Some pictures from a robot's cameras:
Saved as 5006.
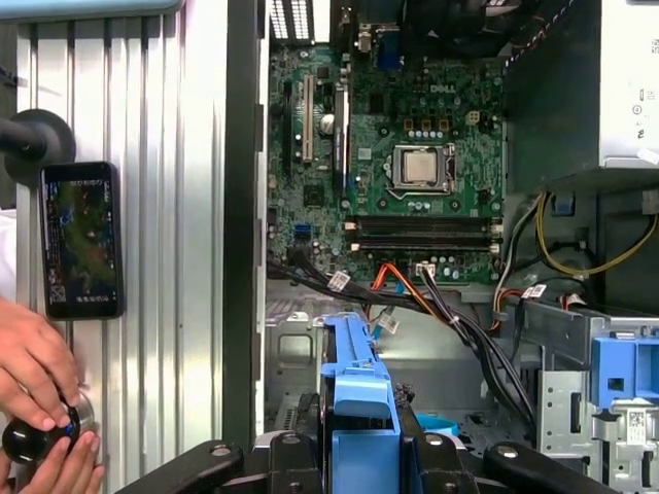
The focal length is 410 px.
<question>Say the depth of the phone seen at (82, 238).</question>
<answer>About 0.426 m</answer>
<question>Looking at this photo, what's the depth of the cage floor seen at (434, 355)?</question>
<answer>About 0.442 m</answer>
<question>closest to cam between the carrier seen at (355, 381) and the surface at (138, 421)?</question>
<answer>The carrier seen at (355, 381)</answer>
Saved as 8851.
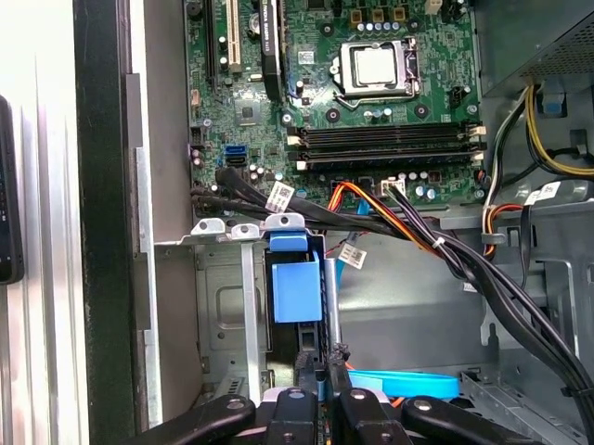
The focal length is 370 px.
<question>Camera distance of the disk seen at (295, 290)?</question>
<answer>About 0.162 m</answer>
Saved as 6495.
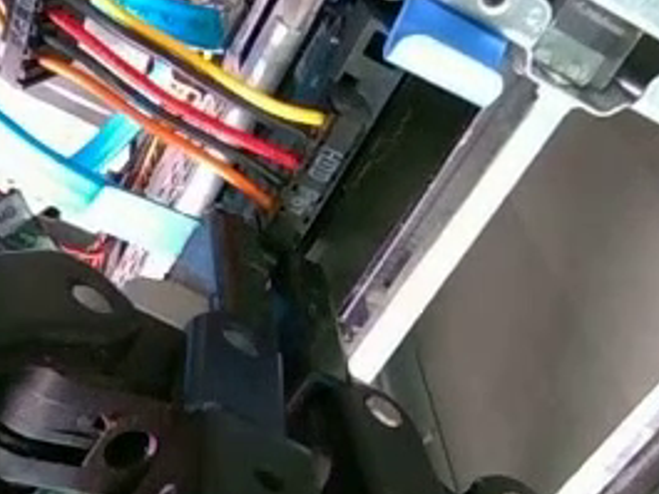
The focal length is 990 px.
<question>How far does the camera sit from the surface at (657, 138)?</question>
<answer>About 0.234 m</answer>
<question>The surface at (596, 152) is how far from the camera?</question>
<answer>About 0.260 m</answer>
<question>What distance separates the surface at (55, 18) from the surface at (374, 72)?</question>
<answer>About 0.047 m</answer>
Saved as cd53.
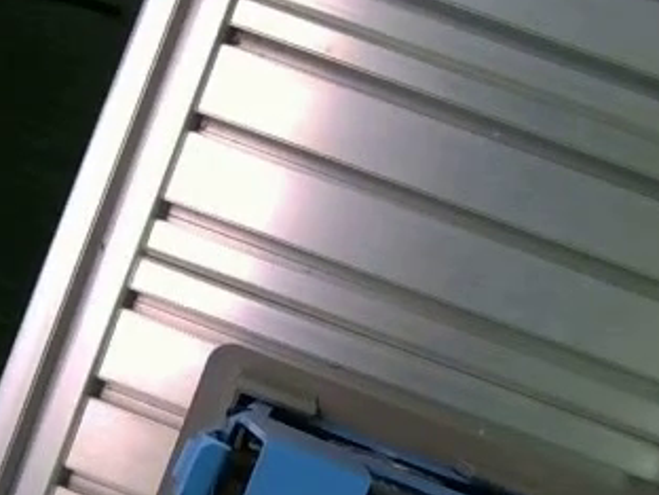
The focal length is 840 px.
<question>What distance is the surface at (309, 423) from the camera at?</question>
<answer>About 0.303 m</answer>
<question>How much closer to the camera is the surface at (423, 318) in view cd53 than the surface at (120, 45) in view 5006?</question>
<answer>0.090 m</answer>
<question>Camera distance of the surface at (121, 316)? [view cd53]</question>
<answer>About 0.344 m</answer>
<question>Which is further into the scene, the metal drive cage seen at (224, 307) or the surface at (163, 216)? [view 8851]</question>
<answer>The metal drive cage seen at (224, 307)</answer>
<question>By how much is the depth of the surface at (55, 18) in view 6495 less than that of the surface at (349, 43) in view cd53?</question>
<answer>0.217 m</answer>
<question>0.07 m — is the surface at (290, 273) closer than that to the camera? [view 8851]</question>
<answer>No</answer>
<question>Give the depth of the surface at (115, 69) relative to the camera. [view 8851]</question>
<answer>About 0.148 m</answer>
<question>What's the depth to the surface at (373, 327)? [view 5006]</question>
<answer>About 0.384 m</answer>
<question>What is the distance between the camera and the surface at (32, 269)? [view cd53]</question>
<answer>About 1.122 m</answer>
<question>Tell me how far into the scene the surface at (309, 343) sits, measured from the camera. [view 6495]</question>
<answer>About 0.134 m</answer>
